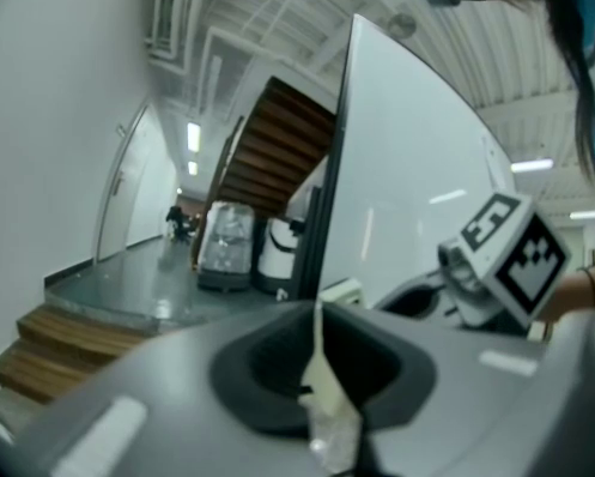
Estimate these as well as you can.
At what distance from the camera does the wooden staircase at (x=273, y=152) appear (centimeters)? About 249.5 cm from the camera.
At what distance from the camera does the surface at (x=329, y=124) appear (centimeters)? About 209.0 cm from the camera.
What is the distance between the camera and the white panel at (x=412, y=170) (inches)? Estimated at 12.3 in.
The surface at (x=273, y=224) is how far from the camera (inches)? 100.1 in or so.
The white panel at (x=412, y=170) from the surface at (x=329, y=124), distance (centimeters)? That's roughly 226.3 cm.
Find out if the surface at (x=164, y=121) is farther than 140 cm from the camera Yes.
